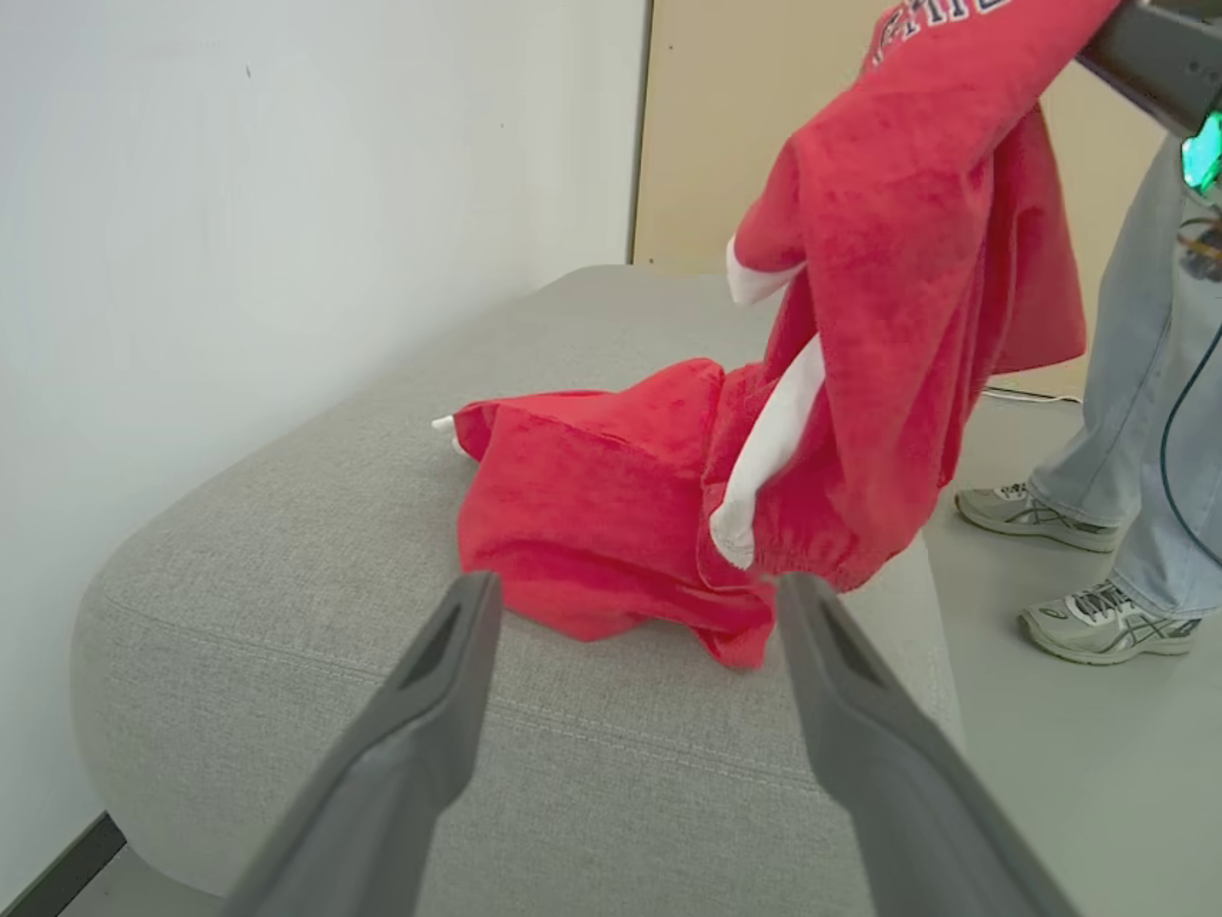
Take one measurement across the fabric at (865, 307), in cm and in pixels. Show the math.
Physical size ≈ 29.2 cm
Endpoints: (533, 617), (1047, 139)
Apparent size = sqrt((1047 - 533)^2 + (617 - 139)^2) = 702 px
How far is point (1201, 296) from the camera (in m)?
0.776
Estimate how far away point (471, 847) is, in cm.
35.8
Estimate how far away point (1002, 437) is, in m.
1.497
